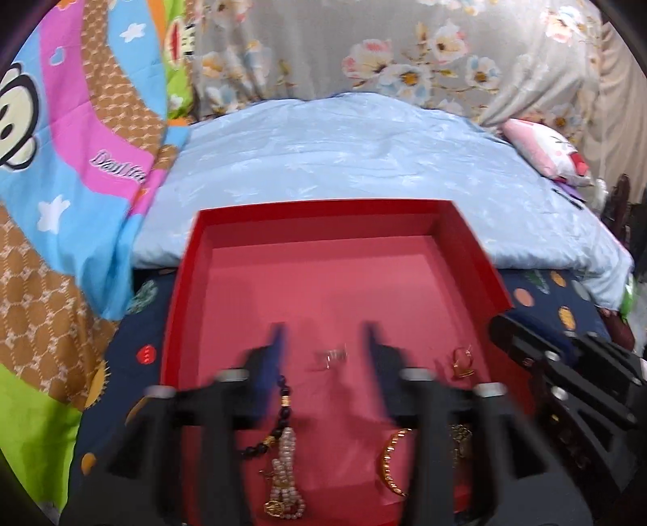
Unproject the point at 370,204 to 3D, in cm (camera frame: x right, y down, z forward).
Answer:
(4.2, -5.2, 21.6)

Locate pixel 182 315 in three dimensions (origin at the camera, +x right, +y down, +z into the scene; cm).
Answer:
(-9.8, 3.6, 15.0)

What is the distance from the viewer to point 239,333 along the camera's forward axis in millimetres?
181

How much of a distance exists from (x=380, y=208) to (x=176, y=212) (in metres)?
0.247

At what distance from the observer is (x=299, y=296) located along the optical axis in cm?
20.4

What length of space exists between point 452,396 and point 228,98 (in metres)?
1.081

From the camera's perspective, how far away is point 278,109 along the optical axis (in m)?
0.710

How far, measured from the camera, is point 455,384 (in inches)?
6.27

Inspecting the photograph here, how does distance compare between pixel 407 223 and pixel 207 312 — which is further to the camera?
pixel 407 223

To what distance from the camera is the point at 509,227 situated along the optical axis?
29.4 cm

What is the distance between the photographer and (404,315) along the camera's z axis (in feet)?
0.648

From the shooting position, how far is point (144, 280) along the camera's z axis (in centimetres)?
24.5

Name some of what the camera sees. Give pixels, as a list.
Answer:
- gold bangle [386, 459]

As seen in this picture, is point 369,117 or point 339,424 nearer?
point 339,424

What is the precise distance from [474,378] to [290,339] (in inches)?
6.11

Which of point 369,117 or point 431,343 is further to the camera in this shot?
point 369,117

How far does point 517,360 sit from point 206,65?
42.78 inches

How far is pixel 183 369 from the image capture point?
0.450 ft
